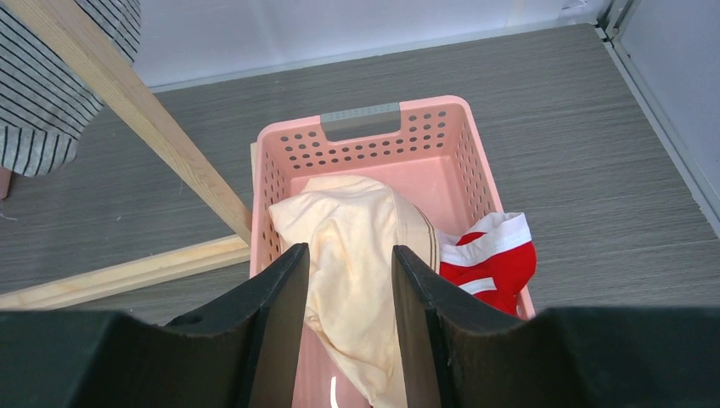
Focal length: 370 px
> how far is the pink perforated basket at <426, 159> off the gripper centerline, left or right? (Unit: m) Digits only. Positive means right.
+0.086
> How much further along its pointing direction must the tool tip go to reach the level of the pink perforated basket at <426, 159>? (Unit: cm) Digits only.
23.3
